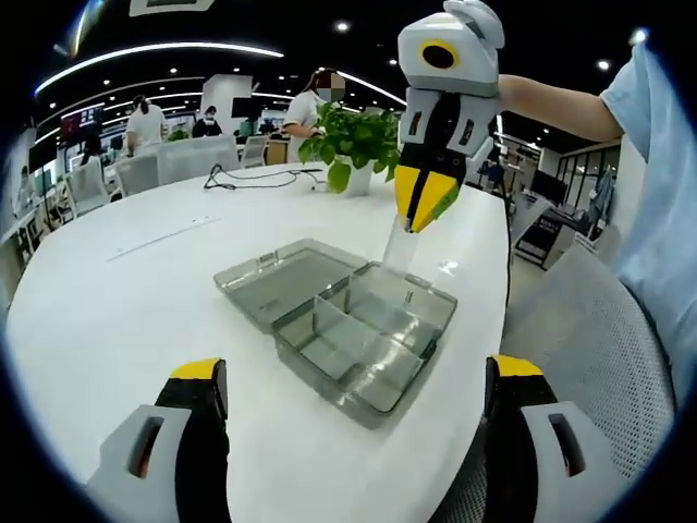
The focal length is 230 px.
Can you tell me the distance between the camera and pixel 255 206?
541 mm

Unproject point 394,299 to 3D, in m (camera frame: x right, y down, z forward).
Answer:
(0.050, 0.048, 0.281)

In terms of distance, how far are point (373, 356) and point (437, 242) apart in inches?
13.76

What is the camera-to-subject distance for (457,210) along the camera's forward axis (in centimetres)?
78.9

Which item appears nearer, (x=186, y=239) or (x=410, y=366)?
(x=410, y=366)

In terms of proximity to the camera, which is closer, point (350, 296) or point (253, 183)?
point (350, 296)

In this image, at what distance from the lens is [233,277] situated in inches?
9.65

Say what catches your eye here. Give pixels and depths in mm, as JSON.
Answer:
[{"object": "box", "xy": [328, 353], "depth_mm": 210}]

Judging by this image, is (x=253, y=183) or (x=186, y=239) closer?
(x=186, y=239)

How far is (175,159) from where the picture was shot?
2.465ft

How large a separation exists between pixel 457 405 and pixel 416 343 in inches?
3.35

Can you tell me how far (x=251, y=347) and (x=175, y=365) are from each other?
85mm

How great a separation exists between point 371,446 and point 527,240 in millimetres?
3185

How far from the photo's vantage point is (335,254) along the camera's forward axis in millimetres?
319

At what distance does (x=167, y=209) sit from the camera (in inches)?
18.64

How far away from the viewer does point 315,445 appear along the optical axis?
0.130 m

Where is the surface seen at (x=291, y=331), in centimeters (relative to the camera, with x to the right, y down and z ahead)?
(-5.8, 6.5, 19.8)

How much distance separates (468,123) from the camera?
138mm
